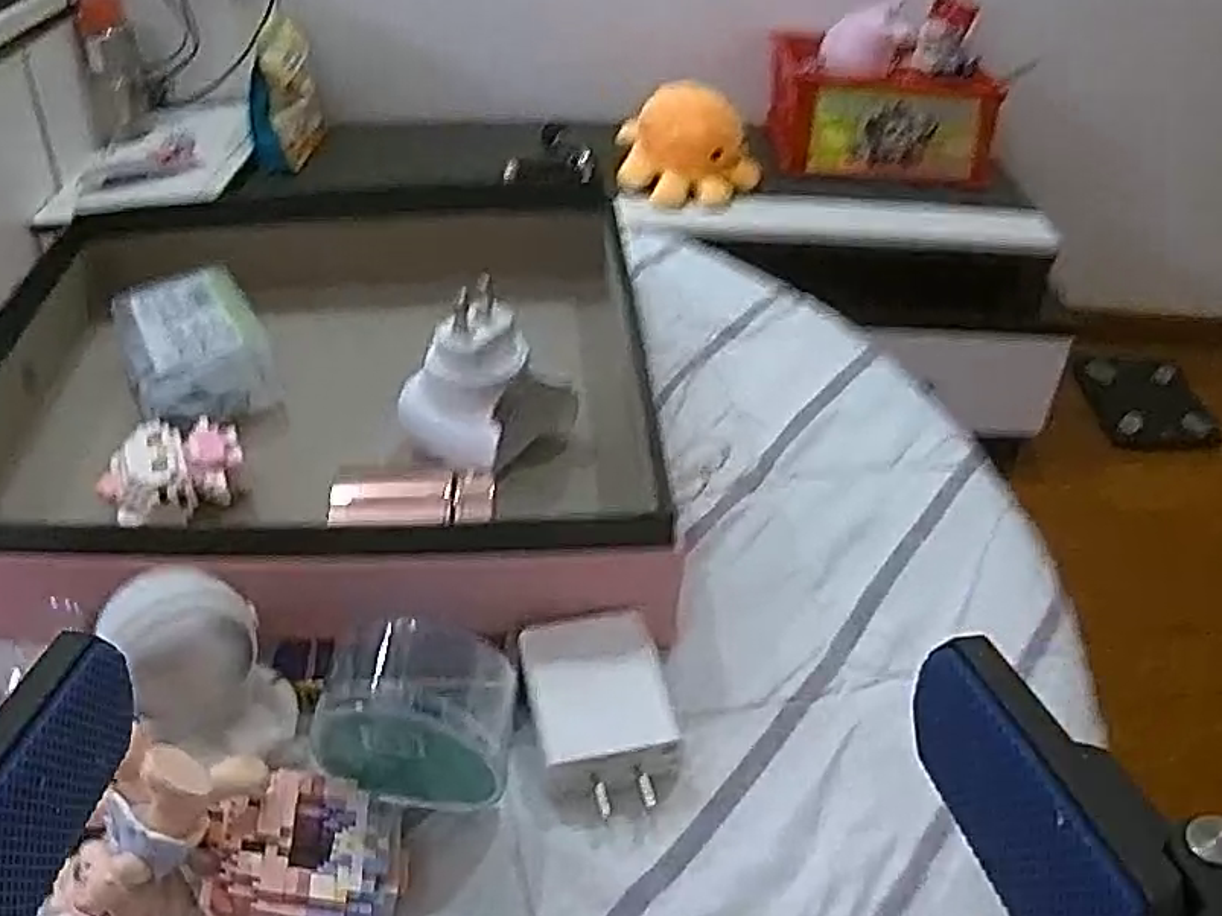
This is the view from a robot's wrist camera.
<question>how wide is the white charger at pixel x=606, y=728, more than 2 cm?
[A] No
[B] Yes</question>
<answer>[B]</answer>
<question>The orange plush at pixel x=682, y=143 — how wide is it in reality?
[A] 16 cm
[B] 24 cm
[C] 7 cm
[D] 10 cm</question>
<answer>[A]</answer>
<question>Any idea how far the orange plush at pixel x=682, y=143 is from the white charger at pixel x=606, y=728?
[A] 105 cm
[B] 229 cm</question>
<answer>[A]</answer>
